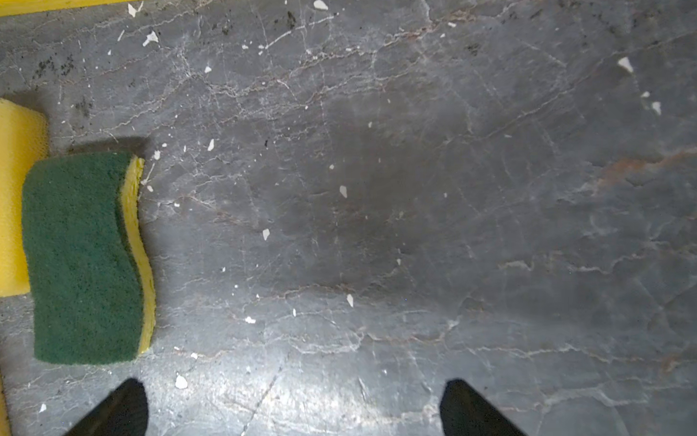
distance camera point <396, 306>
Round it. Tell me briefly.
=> Point <396, 306> has a depth from the camera of 18 cm.
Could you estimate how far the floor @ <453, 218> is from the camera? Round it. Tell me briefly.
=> The floor @ <453, 218> is at a depth of 18 cm.
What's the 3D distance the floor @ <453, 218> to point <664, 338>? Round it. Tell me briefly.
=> The vector from the floor @ <453, 218> to point <664, 338> has a length of 11 cm.
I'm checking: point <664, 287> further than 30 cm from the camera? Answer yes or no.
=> no
